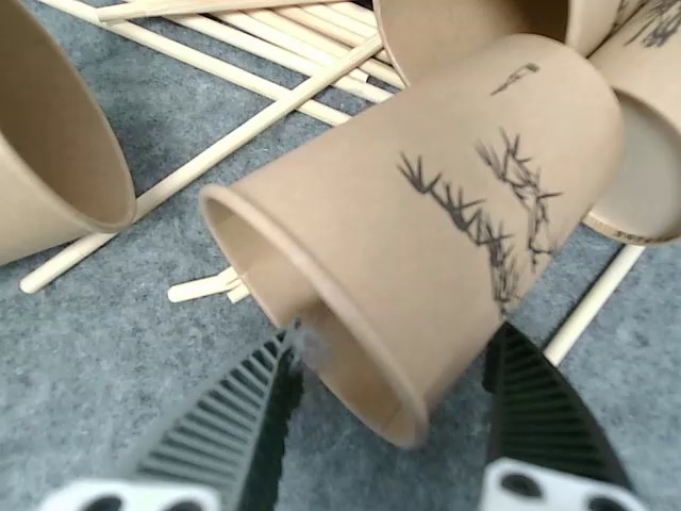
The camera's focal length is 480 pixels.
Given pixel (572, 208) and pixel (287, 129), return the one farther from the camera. pixel (287, 129)
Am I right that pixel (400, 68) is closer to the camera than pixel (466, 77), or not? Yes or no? no
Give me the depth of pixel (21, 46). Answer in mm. 142 millimetres
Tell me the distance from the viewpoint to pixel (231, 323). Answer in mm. 157 millimetres
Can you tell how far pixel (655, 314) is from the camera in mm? 167 millimetres
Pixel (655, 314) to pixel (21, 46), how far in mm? 221 millimetres
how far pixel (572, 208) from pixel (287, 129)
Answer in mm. 104 millimetres
